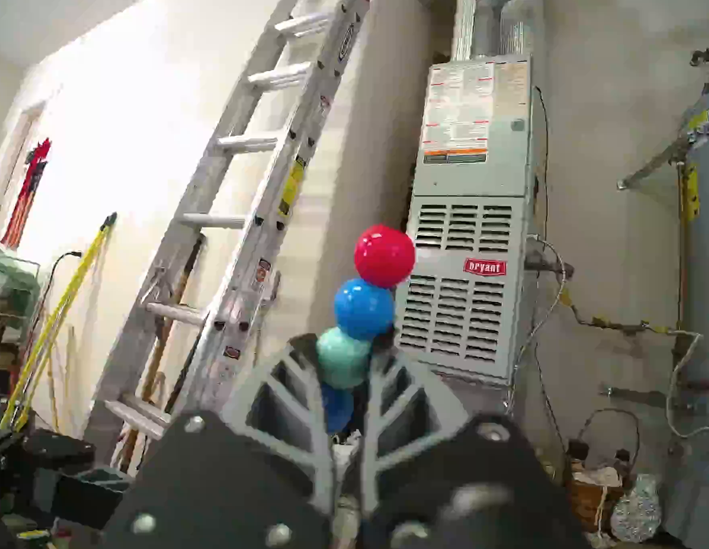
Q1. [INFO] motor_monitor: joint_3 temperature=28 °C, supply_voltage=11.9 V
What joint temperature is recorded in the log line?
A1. 28 °C

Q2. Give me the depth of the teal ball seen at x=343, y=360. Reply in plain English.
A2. From the lens, the teal ball seen at x=343, y=360 is about 0.10 m away.

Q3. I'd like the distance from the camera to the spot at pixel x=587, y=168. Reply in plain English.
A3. Relative to the camera, the spot at pixel x=587, y=168 sits at a depth of 1.69 m.

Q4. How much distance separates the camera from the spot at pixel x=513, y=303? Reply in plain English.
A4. The spot at pixel x=513, y=303 lies at roughly 1.03 m from the camera.

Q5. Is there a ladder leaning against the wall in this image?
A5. Yes, a metal ladder is leaning against the wall.

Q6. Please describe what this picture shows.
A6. A robotic gripper holds a stack of colored balls in a utility area, with a metal ladder leaning against the wall and a gray Bryant unit behind it.

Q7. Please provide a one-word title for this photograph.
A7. Gripper

